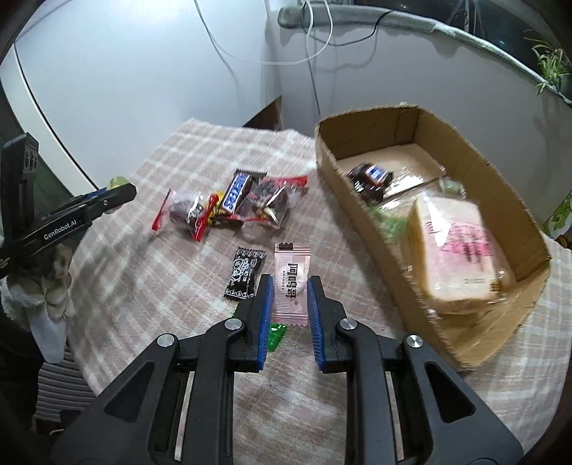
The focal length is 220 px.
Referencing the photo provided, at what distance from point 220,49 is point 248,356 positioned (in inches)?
22.92

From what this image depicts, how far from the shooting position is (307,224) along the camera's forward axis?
8.71 inches

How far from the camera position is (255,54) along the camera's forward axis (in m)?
0.484

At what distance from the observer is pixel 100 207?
0.501 ft

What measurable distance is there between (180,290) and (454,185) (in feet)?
1.065

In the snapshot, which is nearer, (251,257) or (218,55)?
(251,257)

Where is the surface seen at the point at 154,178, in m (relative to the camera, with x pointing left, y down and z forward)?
(0.215, -0.077, 0.304)

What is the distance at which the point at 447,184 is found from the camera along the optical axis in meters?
0.207

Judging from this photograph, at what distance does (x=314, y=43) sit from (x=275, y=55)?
0.146 metres

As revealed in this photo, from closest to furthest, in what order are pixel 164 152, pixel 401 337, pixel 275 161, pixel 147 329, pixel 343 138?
pixel 401 337 < pixel 147 329 < pixel 343 138 < pixel 275 161 < pixel 164 152

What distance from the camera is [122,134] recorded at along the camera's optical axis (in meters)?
0.292

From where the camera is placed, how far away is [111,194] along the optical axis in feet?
0.554

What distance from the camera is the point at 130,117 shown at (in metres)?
0.292

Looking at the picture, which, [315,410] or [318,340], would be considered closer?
[318,340]

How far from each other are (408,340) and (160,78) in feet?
1.644

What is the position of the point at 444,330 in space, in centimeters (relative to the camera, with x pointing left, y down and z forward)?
(-13.4, 8.9, 13.7)

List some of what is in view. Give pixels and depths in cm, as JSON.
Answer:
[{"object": "pink sachet", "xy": [291, 282], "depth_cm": 12.3}, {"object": "wrapped bread loaf", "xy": [458, 250], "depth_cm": 13.4}, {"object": "green sachet", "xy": [275, 336], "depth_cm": 16.2}, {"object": "cardboard box", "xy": [361, 211], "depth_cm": 16.1}, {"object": "black sweet wrapper", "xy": [245, 273], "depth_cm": 19.0}, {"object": "chocolate bar", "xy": [372, 179], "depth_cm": 17.7}]

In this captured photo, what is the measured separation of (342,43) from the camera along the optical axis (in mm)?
428
